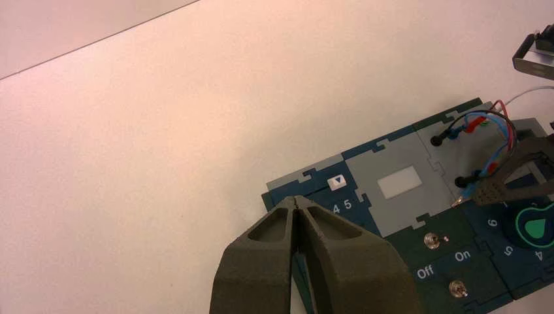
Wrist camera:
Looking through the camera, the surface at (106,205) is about 43.0 cm away.
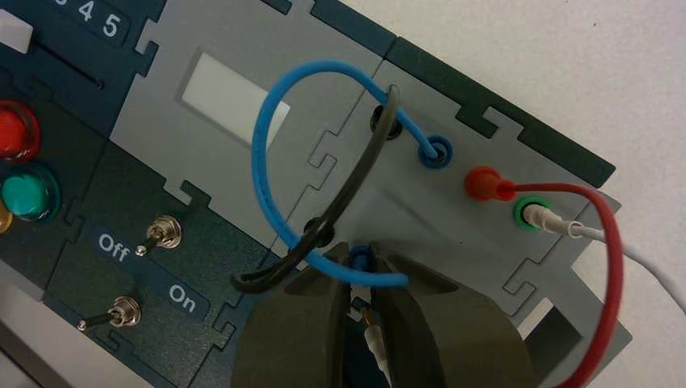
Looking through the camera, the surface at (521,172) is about 13.7 cm away.
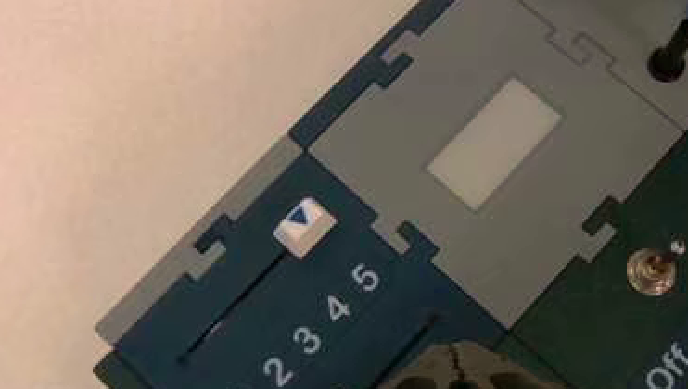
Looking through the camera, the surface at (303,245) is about 28.7 cm away.
